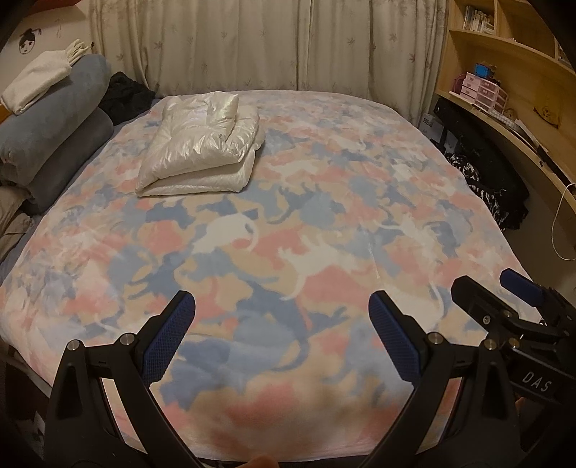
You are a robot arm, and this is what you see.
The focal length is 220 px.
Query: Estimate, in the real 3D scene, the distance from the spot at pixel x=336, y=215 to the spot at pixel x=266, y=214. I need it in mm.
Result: 175 millimeters
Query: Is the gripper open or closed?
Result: The gripper is open.
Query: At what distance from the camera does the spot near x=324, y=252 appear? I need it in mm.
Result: 471 millimeters
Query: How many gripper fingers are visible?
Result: There are two gripper fingers visible.
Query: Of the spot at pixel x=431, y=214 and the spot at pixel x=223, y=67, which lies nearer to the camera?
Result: The spot at pixel x=431, y=214
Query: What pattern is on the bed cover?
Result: It has a blotchy, camouflage-like pattern in pink, blue and cream.
